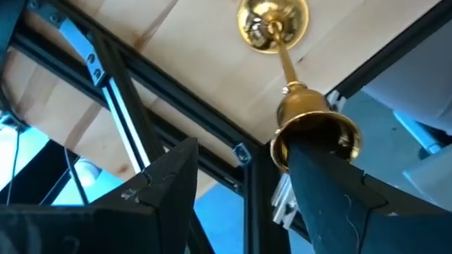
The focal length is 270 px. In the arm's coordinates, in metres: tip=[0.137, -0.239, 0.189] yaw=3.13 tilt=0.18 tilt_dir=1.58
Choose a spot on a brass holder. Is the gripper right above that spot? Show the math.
Brass holder: at (273, 17)
Spot straight below the gripper: (226, 28)
Offset right in the image ≈ 0.045 m
Offset up in the image ≈ 0.014 m
Image right, in the arm's axes = (cos(yaw), sin(yaw)) = (cos(3.13), sin(3.13)) = (-1.000, 0.012)
Image up, in the arm's axes = (-sin(yaw), cos(yaw)) = (-0.012, -1.000)
Move = offset right · image right + offset up · image up = 0.045 · (-1.000, 0.012) + 0.014 · (-0.012, -1.000) = (-0.045, -0.013) m
Goal = tip + move = (0.137, -0.239) + (-0.045, -0.013) = (0.092, -0.252) m
Distance to move = √((-0.045)² + (-0.013)²) = 0.047 m
Lined up (within 0.02 m)? 0.047 ≥ 0.02, so no
